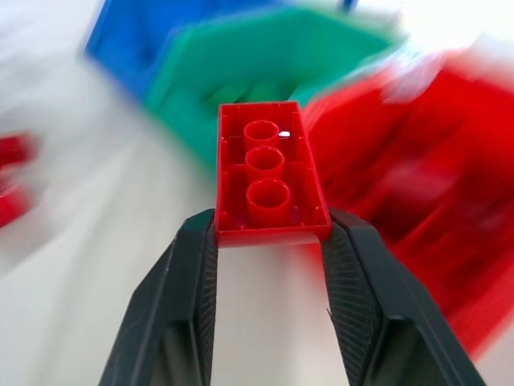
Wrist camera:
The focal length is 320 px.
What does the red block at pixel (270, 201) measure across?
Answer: 2.9 centimeters.
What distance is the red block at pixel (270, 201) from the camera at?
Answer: 9.5 centimeters.
